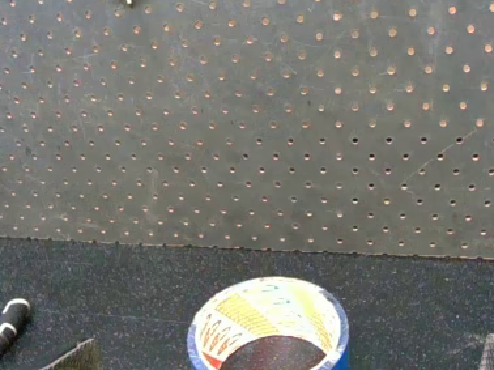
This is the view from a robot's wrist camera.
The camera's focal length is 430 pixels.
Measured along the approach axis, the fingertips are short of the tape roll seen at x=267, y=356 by 135 mm.
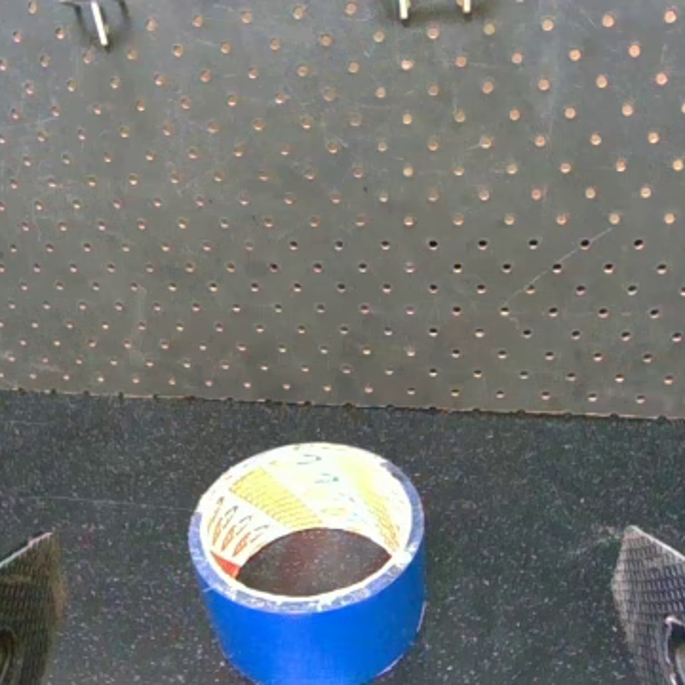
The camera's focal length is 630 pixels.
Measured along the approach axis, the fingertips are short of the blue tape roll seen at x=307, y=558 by 135 mm.
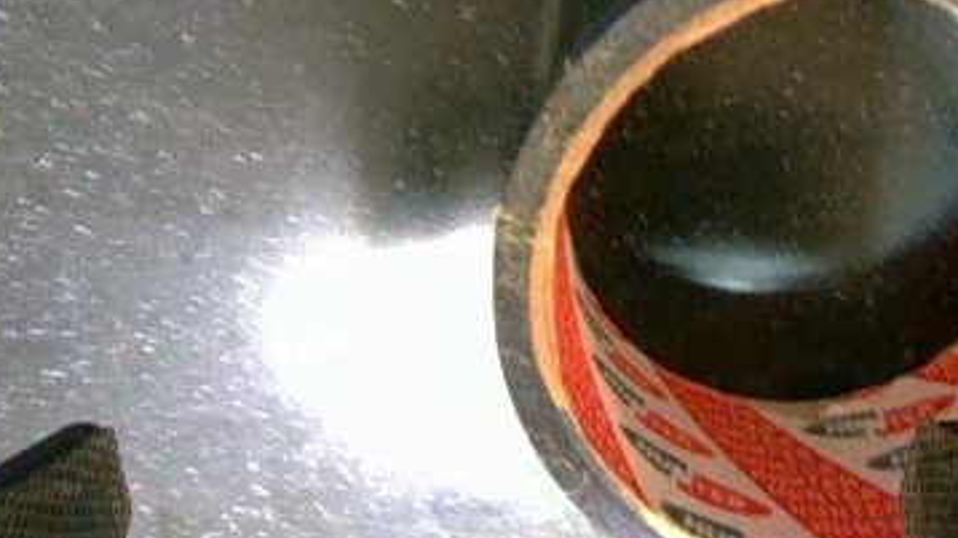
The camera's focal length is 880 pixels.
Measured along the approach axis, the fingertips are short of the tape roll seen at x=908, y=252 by 54 mm.
